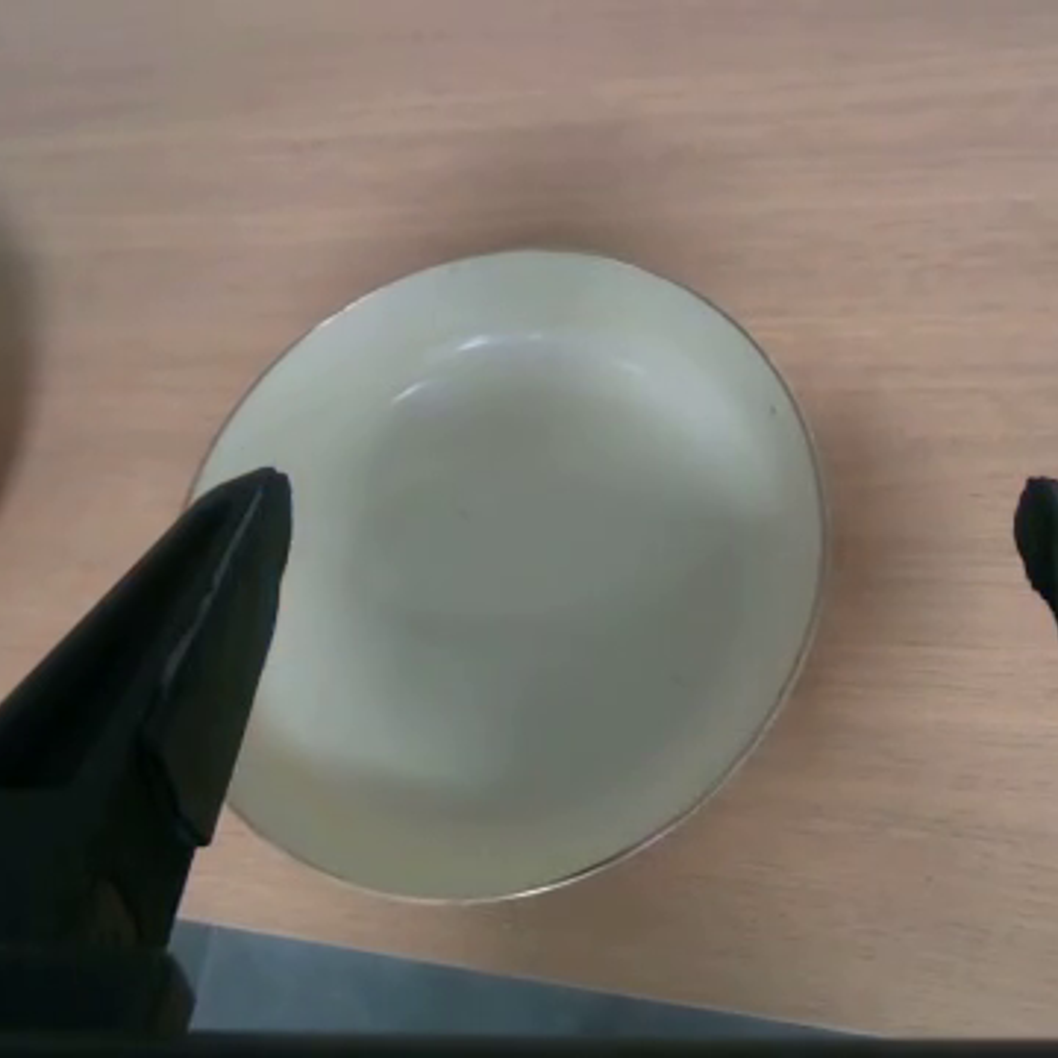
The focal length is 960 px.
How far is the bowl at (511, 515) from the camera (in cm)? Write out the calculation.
Actual size ≈ 13.9 cm
Edges: (482, 258), (553, 886)
Size in the image = sqrt((553 - 482)^2 + (886 - 258)^2) = 632 px
Distance = focal length * actual size / size in the image = 960 * 13.9 / 632 = 21.1 cm
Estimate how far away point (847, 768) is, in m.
0.175
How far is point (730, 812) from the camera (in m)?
0.176
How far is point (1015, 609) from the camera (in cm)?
18.0
